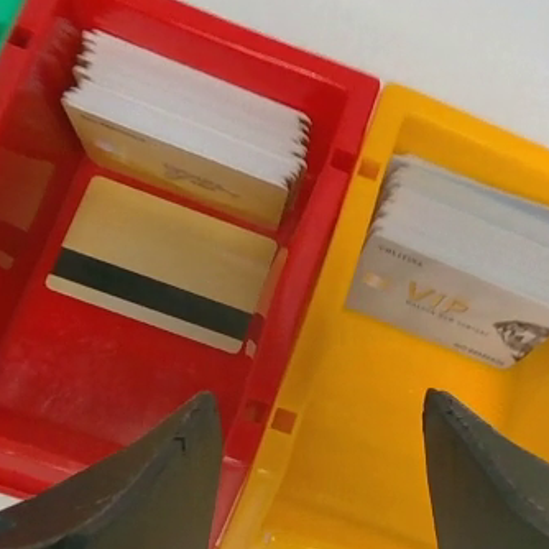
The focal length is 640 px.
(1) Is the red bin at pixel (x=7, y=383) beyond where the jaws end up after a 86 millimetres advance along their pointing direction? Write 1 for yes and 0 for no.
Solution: 0
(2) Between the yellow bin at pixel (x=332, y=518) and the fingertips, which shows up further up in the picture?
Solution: the fingertips
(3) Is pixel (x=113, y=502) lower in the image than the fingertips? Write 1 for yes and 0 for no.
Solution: 1
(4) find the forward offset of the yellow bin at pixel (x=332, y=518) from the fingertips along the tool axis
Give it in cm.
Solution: 2.7
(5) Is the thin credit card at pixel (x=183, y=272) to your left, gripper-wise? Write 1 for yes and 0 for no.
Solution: 1
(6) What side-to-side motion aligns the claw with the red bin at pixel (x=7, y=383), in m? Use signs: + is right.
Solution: -0.131
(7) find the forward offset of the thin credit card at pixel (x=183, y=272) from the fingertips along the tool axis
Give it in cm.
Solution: 11.4
